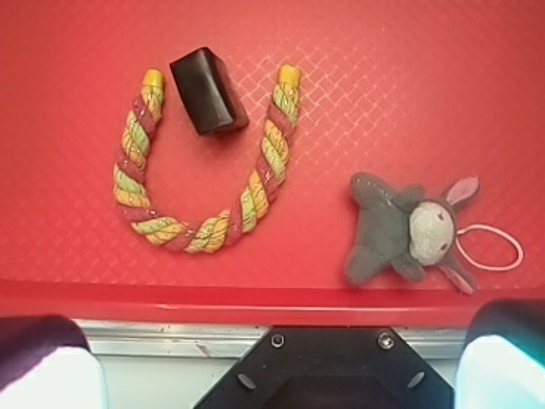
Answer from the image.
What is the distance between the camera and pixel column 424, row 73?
30.1 cm.
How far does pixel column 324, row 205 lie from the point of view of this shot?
30.0 cm.
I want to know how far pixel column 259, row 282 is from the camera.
29.9 cm.
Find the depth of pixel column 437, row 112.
30.1 cm.
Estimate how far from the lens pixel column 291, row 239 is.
29.9 cm.
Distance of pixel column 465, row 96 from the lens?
30.1 cm.
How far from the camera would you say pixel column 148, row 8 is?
30.5 cm.
